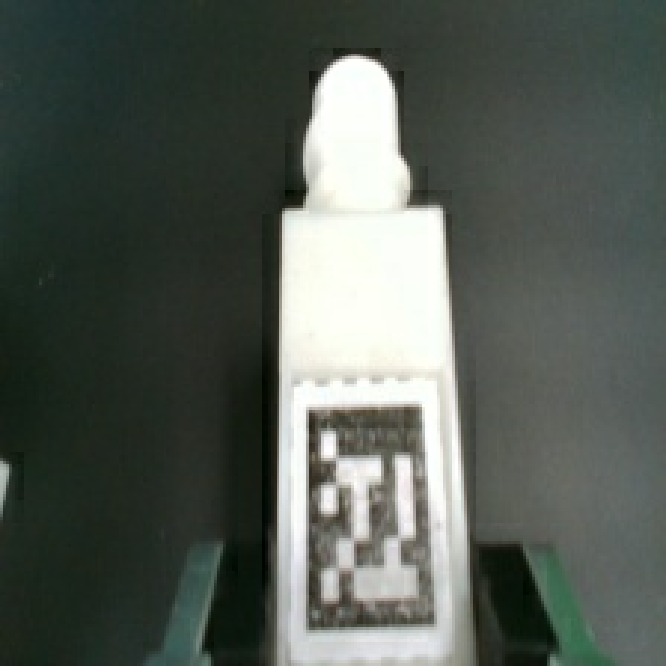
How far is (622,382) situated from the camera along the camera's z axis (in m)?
0.112

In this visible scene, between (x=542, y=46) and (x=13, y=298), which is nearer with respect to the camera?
(x=13, y=298)

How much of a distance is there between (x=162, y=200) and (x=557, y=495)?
0.102 m

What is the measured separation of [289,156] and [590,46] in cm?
8.8

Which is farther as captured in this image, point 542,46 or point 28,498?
point 542,46

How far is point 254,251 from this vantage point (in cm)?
11.7

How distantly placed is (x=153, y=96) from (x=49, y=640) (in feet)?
0.255

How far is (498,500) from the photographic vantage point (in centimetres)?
10.4

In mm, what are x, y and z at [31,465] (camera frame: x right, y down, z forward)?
(-67, 17, 103)

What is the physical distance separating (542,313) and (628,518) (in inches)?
1.24

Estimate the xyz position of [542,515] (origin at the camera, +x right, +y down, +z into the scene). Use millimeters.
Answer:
(45, 23, 104)

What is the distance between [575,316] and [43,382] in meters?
0.126

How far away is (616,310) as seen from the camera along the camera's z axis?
11.6 centimetres

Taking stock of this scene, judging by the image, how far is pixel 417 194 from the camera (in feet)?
0.402

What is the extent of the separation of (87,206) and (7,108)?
0.030 m

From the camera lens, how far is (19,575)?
0.098 meters

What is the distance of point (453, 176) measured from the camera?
0.124 m

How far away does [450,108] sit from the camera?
12.9cm

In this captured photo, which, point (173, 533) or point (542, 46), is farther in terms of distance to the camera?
point (542, 46)

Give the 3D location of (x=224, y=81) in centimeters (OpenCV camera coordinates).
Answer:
(-3.1, -3.8, 12.8)

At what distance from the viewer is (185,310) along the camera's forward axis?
11.2cm
